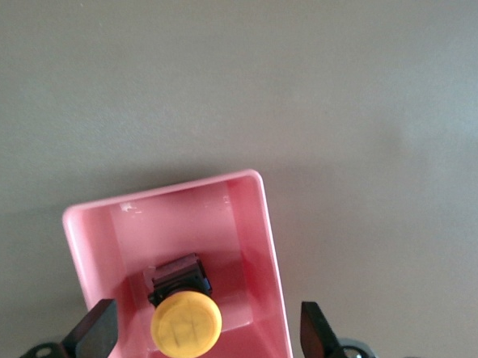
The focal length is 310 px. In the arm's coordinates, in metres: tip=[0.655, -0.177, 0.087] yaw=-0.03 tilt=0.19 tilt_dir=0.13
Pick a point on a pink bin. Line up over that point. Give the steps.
Pink bin: at (121, 236)
Where the gripper would land: (208, 299)
Gap right in the image ≈ -0.057 m
Gap up in the image ≈ 0.023 m
Image right, in the arm's axes = (cos(yaw), sin(yaw)) = (cos(-0.03), sin(-0.03)) = (1.000, -0.030)
Image up, in the arm's axes = (-sin(yaw), cos(yaw)) = (0.030, 1.000)
Move = gap right · image right + gap up · image up = -0.057 · (1.000, -0.030) + 0.023 · (0.030, 1.000) = (-0.056, 0.025) m
Target = tip + move = (0.655, -0.177) + (-0.056, 0.025) = (0.599, -0.152) m
Distance to move = √((-0.056)² + 0.025²) = 0.061 m
Already lined up (within 0.02 m)? 0.061 ≥ 0.02, so no
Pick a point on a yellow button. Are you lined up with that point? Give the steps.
Yellow button: at (186, 321)
Where the gripper would land: (208, 299)
Gap right in the image ≈ -0.013 m
Gap up in the image ≈ -0.010 m
Image right, in the arm's axes = (cos(yaw), sin(yaw)) = (cos(-0.03), sin(-0.03)) = (1.000, -0.030)
Image up, in the arm's axes = (-sin(yaw), cos(yaw)) = (0.030, 1.000)
Move = gap right · image right + gap up · image up = -0.013 · (1.000, -0.030) + (-0.010) · (0.030, 1.000) = (-0.013, -0.010) m
Target = tip + move = (0.655, -0.177) + (-0.013, -0.010) = (0.642, -0.187) m
Distance to move = √((-0.013)² + (-0.010)²) = 0.016 m
Lined up (within 0.02 m)? 0.016 < 0.02, so yes
